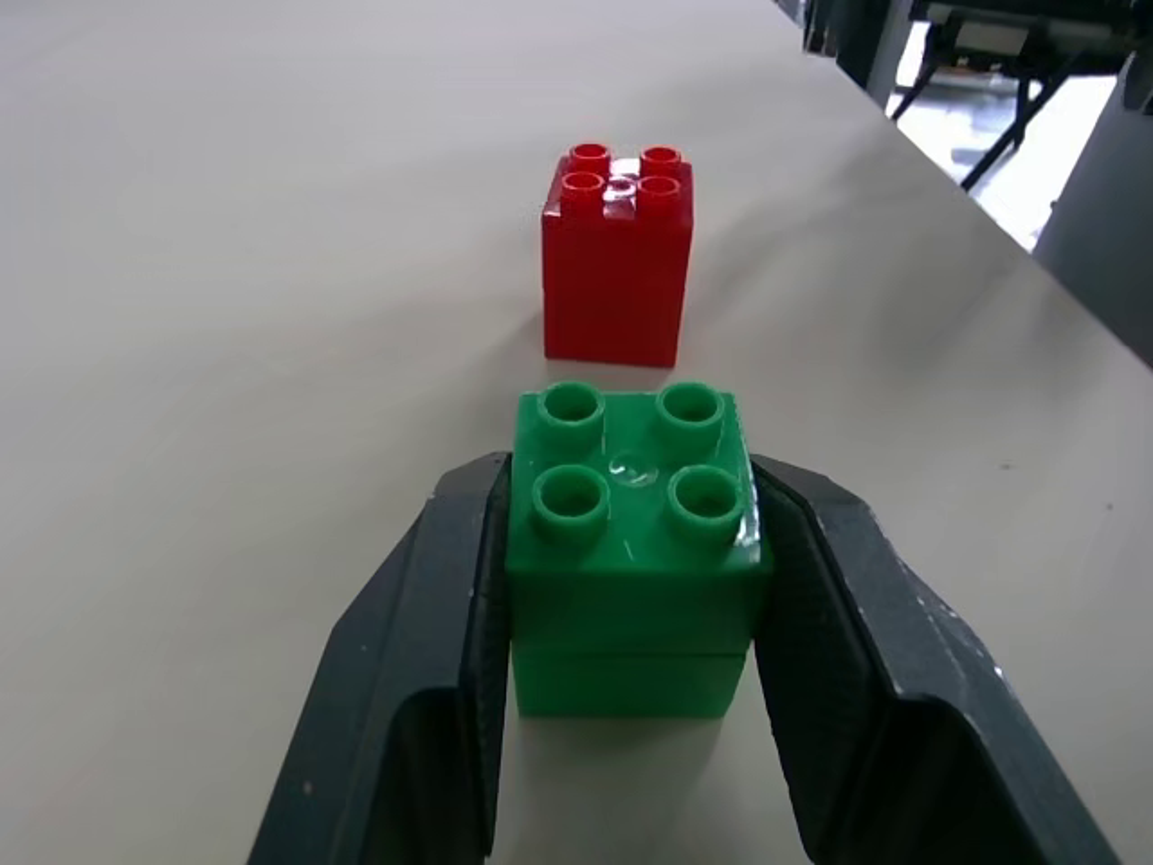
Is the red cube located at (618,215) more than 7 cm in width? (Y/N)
N
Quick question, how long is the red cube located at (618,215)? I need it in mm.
Approx. 48 mm
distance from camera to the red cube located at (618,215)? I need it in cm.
Approx. 15.1 cm
